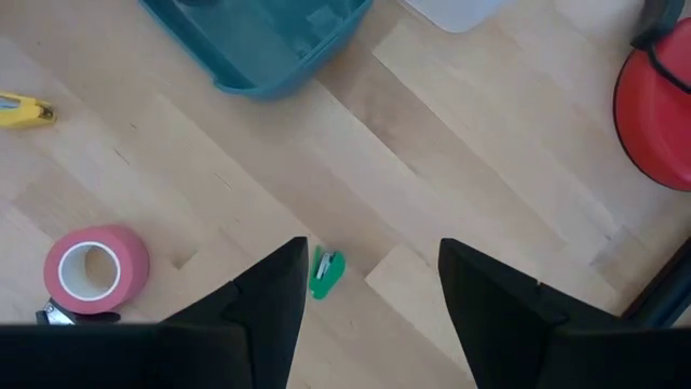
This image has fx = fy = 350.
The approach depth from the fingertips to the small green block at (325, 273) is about 5.4 inches.
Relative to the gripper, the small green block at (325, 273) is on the left.
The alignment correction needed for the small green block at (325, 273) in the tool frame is 1.0 inches to the left and 3.8 inches down.
